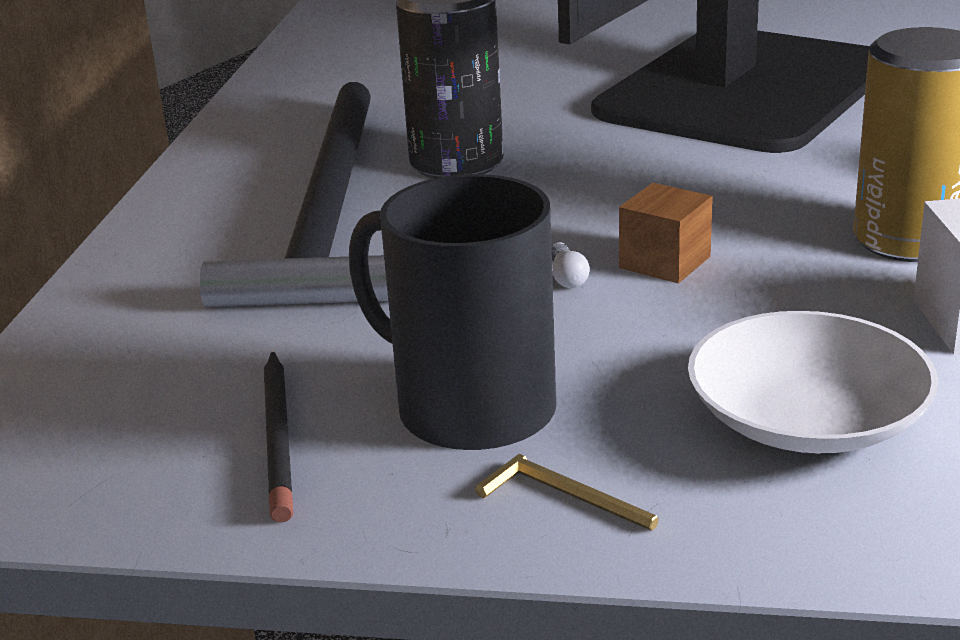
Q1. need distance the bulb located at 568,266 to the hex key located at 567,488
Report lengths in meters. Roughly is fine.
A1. 0.19 metres

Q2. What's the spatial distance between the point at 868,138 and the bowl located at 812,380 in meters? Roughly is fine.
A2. 0.17 metres

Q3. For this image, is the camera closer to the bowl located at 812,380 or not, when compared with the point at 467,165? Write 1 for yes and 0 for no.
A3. 1

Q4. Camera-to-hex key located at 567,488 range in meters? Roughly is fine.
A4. 0.63 metres

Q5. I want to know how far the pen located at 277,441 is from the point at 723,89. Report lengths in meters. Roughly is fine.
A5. 0.53 metres

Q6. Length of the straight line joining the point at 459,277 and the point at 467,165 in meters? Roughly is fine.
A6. 0.33 metres

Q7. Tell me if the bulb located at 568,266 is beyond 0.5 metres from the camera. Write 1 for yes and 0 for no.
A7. 1

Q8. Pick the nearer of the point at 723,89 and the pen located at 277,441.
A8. the pen located at 277,441

